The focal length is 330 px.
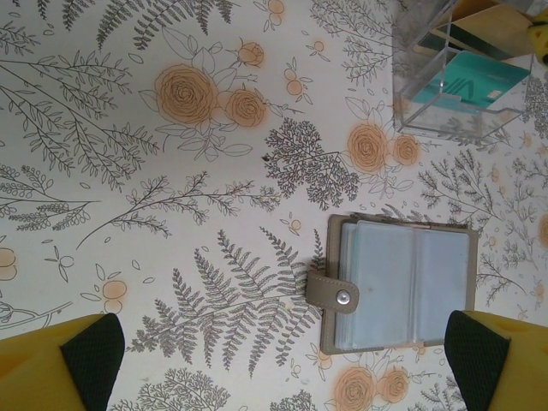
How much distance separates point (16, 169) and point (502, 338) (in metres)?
0.224

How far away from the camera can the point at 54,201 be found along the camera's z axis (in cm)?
18.6

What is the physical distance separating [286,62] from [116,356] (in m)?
0.222

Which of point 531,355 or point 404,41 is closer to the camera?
point 531,355

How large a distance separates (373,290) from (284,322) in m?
0.074

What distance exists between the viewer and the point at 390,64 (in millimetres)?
287

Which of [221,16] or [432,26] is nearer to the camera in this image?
[221,16]

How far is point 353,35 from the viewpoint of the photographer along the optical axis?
0.894 ft

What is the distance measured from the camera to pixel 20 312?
0.583 ft

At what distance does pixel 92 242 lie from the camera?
0.632 feet

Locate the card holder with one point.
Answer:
[403,287]

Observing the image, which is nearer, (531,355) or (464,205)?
(531,355)

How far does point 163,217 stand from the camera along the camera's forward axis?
0.684ft

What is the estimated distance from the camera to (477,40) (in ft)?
0.849

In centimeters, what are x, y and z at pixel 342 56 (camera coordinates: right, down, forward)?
(5.3, -12.1, 26.8)

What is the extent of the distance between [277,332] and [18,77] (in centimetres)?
22.2

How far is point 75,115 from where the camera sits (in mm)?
192

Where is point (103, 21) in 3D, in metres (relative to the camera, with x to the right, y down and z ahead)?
(-0.105, -0.111, 0.199)
